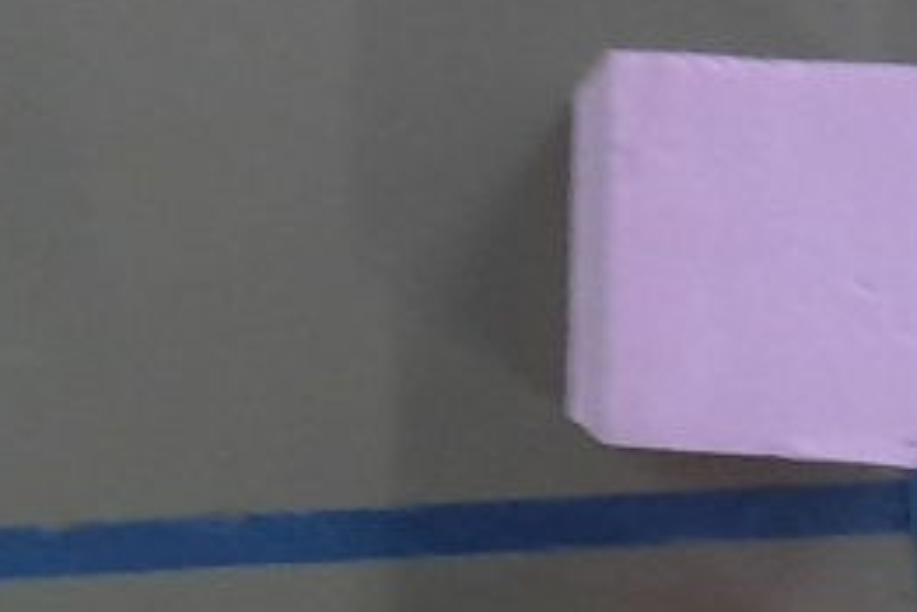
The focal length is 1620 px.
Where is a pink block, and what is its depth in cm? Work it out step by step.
Location: (792, 225)
Edge pixels: (790, 457), (803, 66)
Apparent size = sqrt((803 - 790)^2 + (457 - 66)^2) = 391 px
Actual size ≈ 5.9 cm
Distance from the camera = focal length * actual size / apparent size = 1620 * 5.9 / 391 = 24.4 cm
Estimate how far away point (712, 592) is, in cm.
30.0
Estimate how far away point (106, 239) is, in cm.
30.4
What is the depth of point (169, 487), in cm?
30.2
